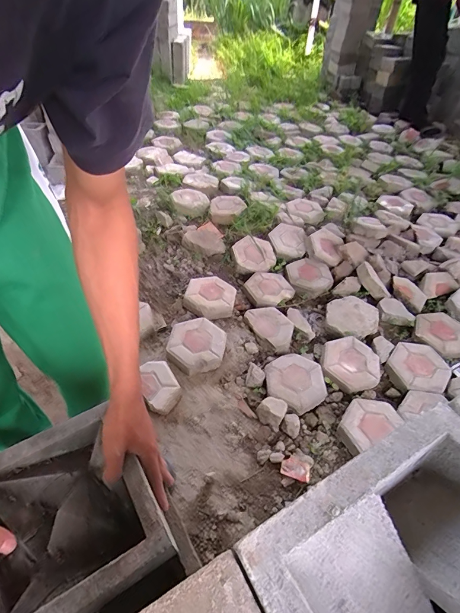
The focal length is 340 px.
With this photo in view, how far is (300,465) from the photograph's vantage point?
97.1 cm

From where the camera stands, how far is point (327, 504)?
0.732 ft

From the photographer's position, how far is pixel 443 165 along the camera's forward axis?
211.1 cm

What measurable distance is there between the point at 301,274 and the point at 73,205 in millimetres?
1178

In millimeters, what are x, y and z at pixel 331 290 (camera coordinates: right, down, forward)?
(440, -70, 1453)

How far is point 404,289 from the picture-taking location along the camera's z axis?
1.417 meters

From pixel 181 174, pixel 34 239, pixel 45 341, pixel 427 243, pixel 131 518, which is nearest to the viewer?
pixel 131 518

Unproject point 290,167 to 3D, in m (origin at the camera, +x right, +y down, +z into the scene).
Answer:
(0.365, -0.844, 2.042)

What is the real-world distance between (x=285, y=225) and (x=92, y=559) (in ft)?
4.753

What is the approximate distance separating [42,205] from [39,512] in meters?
0.418

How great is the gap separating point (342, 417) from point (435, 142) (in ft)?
6.940

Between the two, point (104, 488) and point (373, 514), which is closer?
point (373, 514)

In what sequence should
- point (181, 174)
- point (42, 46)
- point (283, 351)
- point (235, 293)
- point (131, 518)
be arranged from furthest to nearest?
point (181, 174), point (235, 293), point (283, 351), point (131, 518), point (42, 46)

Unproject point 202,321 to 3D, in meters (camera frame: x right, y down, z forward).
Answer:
(-0.102, 0.056, 1.238)

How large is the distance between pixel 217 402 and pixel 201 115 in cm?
225.2

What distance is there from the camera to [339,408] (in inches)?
43.74

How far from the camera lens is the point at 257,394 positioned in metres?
1.112

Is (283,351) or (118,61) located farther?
(283,351)

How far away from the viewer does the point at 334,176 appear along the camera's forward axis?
194.3 centimetres

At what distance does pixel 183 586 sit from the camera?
0.194 meters

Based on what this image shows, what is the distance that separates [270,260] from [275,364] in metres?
0.533

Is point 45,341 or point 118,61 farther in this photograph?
point 45,341

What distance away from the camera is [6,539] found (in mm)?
375
